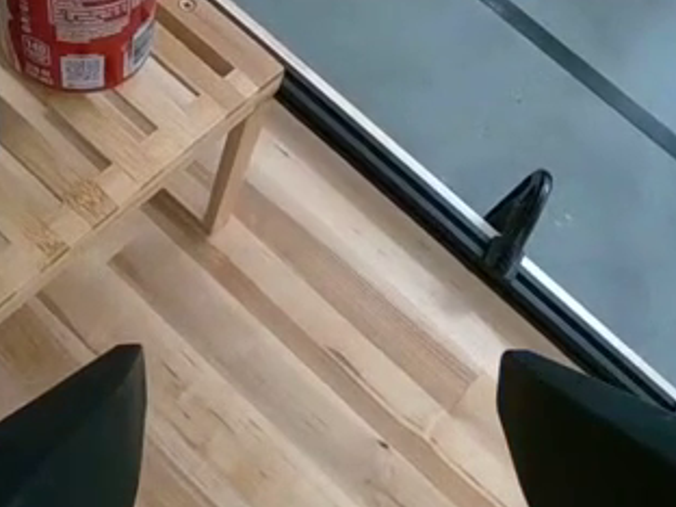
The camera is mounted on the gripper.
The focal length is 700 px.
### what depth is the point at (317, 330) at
approx. 47.3 cm

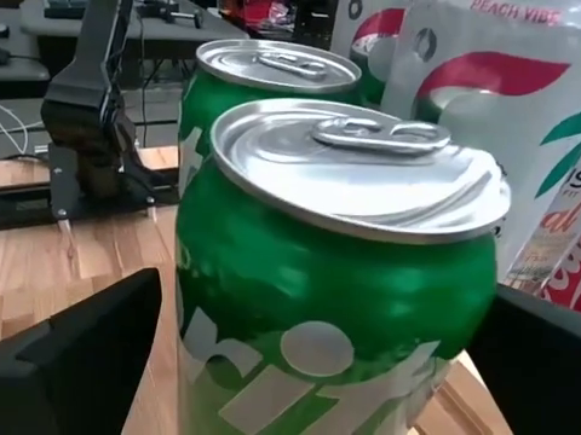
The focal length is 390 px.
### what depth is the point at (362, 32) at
approx. 14.0 cm

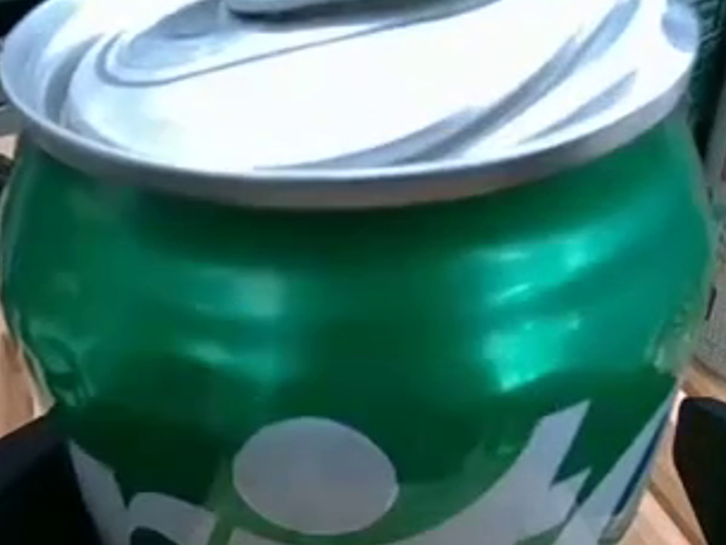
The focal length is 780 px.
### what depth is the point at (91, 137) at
approx. 6.6 cm

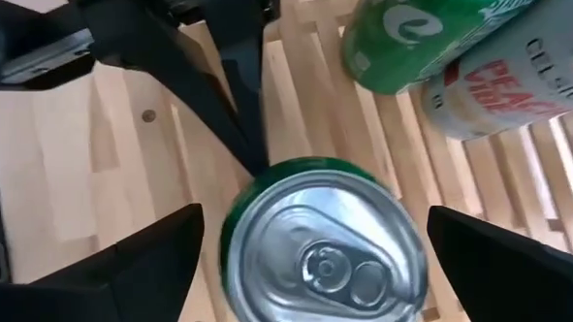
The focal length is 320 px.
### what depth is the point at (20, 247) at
approx. 35.9 cm

